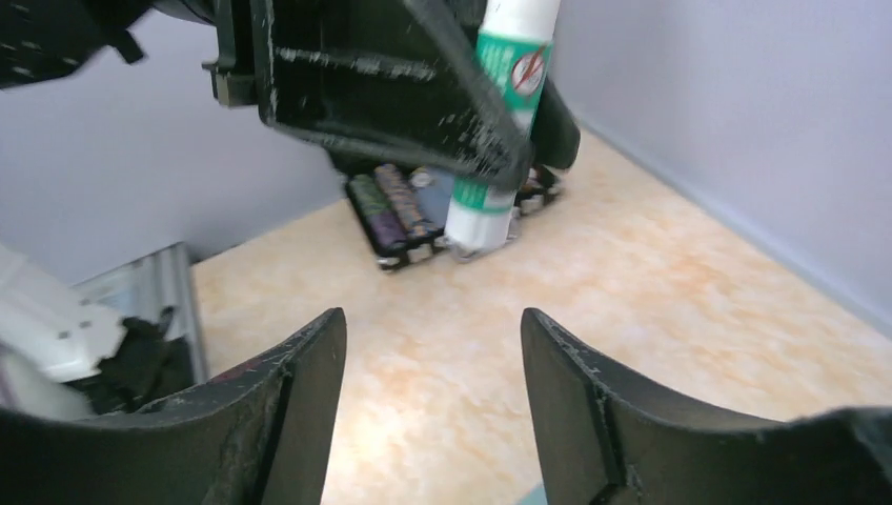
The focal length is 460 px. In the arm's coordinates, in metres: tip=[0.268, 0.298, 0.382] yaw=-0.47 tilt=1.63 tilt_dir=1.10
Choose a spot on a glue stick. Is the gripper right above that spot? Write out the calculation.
Glue stick: pixel (519, 20)
Spot straight below the gripper: below the image
Gap right in the image ≈ 0.029 m
Gap up in the image ≈ 0.026 m
Image right, in the arm's axes = (cos(yaw), sin(yaw)) = (cos(-0.47), sin(-0.47)) = (0.892, -0.453)
Image up, in the arm's axes = (-sin(yaw), cos(yaw)) = (0.453, 0.892)
Move = gap right × image right + gap up × image up = 0.029 × (0.892, -0.453) + 0.026 × (0.453, 0.892) = (0.038, 0.010) m
New position = tip + move = (0.268, 0.298) + (0.038, 0.010) = (0.306, 0.308) m
Distance to move = √(0.038² + 0.010²) = 0.039 m
Lined up (within 0.02 m)? 0.039 ≥ 0.02, so no
